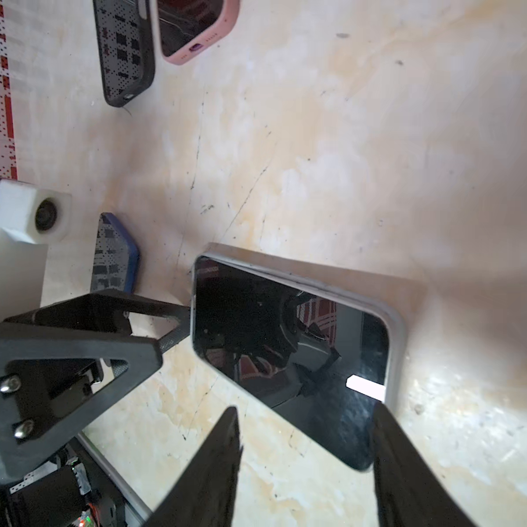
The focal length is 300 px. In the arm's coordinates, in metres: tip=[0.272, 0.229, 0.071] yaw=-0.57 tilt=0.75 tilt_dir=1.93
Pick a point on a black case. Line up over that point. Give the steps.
Black case: at (124, 31)
Where the gripper would land: (368, 367)
Gap right in the image ≈ -0.209 m
Gap up in the image ≈ 0.217 m
Image right, in the arm's axes = (cos(yaw), sin(yaw)) = (cos(-0.57), sin(-0.57)) = (0.842, -0.540)
Image up, in the arm's axes = (-sin(yaw), cos(yaw)) = (0.540, 0.842)
Move = gap right · image right + gap up · image up = -0.209 · (0.842, -0.540) + 0.217 · (0.540, 0.842) = (-0.059, 0.296) m
New position = tip + move = (0.272, 0.229) + (-0.059, 0.296) = (0.213, 0.525) m
Distance to move = √((-0.059)² + 0.296²) = 0.302 m
Lined up before moving (within 0.02 m)? 0.302 ≥ 0.02, so no
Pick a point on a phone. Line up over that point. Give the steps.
Phone: at (285, 335)
Where the gripper would land: (368, 367)
Gap right in the image ≈ -0.049 m
Gap up in the image ≈ 0.006 m
Image right, in the arm's axes = (cos(yaw), sin(yaw)) = (cos(-0.57), sin(-0.57)) = (0.842, -0.540)
Image up, in the arm's axes = (-sin(yaw), cos(yaw)) = (0.540, 0.842)
Move = gap right · image right + gap up · image up = -0.049 · (0.842, -0.540) + 0.006 · (0.540, 0.842) = (-0.038, 0.032) m
New position = tip + move = (0.272, 0.229) + (-0.038, 0.032) = (0.234, 0.261) m
Distance to move = √((-0.038)² + 0.032²) = 0.050 m
Lined up before moving (within 0.02 m)? 0.050 ≥ 0.02, so no
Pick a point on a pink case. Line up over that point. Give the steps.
Pink case: at (218, 30)
Where the gripper would land: (368, 367)
Gap right in the image ≈ -0.095 m
Gap up in the image ≈ 0.176 m
Image right, in the arm's axes = (cos(yaw), sin(yaw)) = (cos(-0.57), sin(-0.57)) = (0.842, -0.540)
Image up, in the arm's axes = (-sin(yaw), cos(yaw)) = (0.540, 0.842)
Move = gap right · image right + gap up · image up = -0.095 · (0.842, -0.540) + 0.176 · (0.540, 0.842) = (0.015, 0.199) m
New position = tip + move = (0.272, 0.229) + (0.015, 0.199) = (0.287, 0.428) m
Distance to move = √(0.015² + 0.199²) = 0.200 m
Lined up before moving (within 0.02 m)? 0.200 ≥ 0.02, so no
